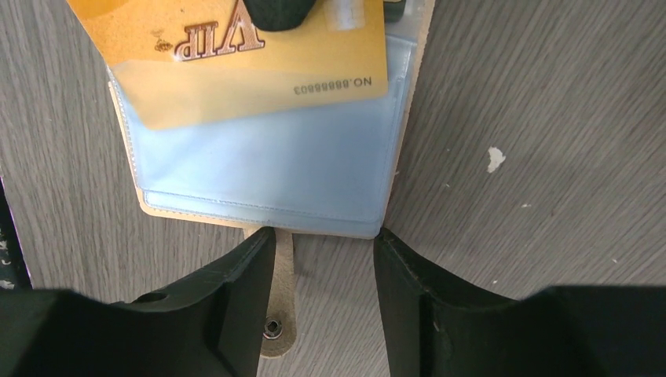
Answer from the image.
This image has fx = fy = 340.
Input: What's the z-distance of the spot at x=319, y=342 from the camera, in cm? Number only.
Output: 19.6
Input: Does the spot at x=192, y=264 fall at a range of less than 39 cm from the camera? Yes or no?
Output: yes
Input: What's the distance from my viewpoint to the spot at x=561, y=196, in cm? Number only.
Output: 13.4
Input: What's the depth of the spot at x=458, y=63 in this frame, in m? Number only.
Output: 0.109
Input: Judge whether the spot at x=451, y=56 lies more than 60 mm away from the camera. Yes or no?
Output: yes
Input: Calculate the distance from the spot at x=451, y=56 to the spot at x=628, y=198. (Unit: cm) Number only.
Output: 9.5
